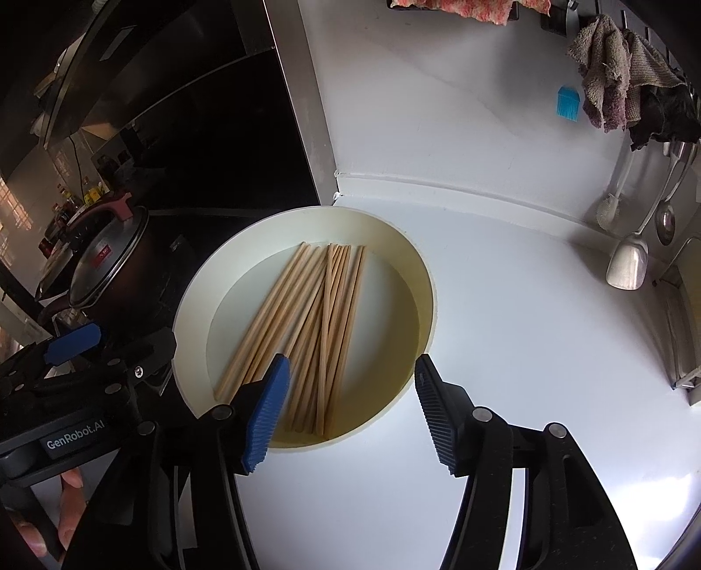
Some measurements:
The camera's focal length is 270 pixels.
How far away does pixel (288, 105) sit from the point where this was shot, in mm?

About 280 millimetres.

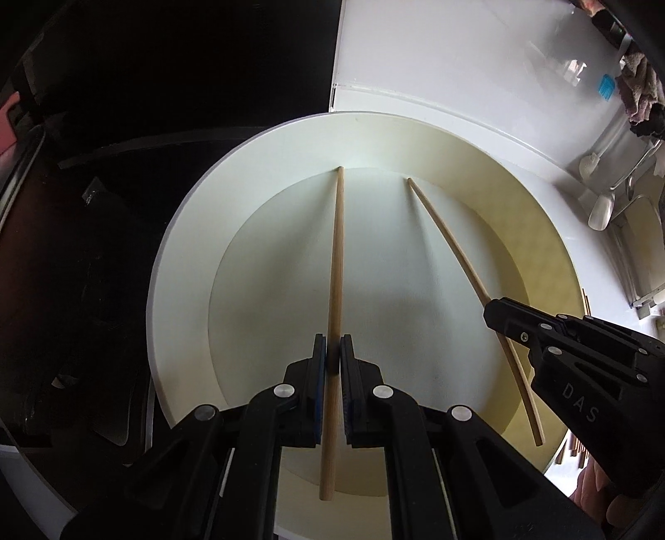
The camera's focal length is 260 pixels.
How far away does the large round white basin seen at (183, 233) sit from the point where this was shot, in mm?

About 122 millimetres.

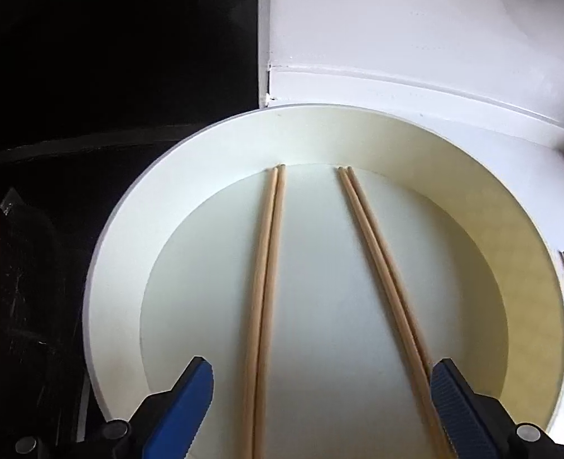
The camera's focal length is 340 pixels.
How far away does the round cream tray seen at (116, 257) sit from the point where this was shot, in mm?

About 194 millimetres.

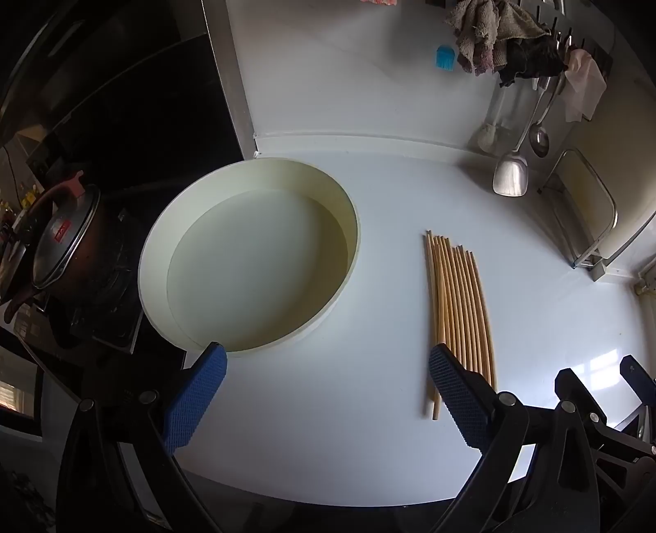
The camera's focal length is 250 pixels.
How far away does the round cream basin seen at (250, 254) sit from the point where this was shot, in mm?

About 329 millimetres.

